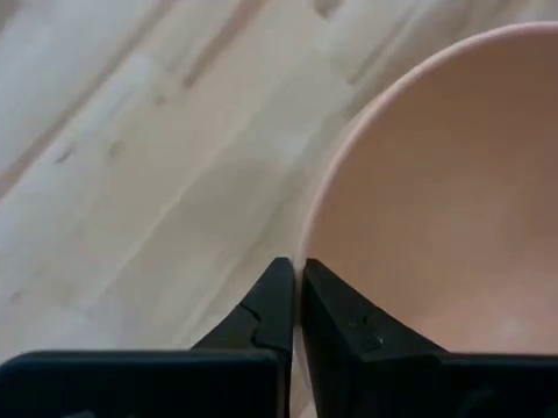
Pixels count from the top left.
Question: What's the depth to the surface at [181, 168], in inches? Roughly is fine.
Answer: 10

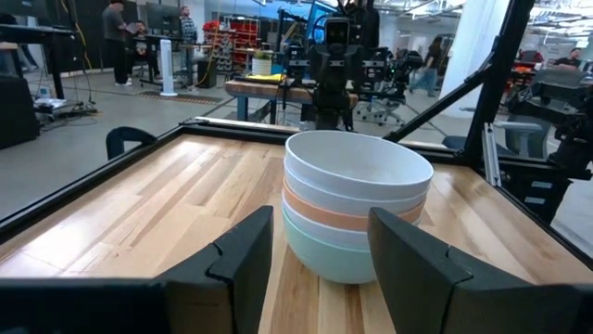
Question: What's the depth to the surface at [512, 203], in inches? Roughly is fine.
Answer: 22

